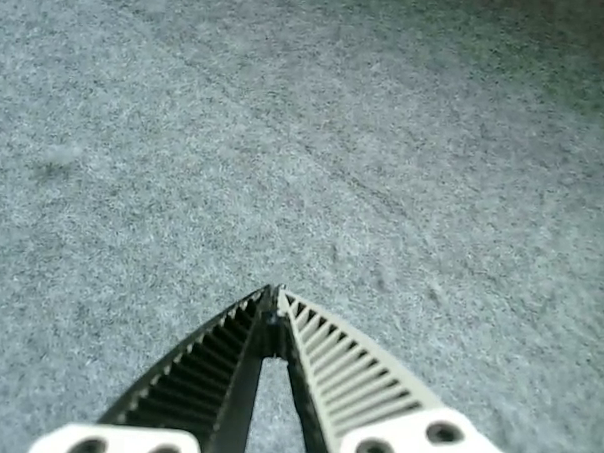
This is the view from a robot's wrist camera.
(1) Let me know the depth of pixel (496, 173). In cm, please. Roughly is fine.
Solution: 25cm
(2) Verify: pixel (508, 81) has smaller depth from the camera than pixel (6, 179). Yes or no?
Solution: no
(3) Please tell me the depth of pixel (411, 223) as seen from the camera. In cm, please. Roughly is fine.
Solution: 23cm
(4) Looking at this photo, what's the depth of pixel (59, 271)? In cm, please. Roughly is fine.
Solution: 21cm
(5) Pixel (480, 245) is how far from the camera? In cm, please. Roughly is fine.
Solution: 23cm
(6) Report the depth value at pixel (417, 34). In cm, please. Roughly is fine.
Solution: 31cm
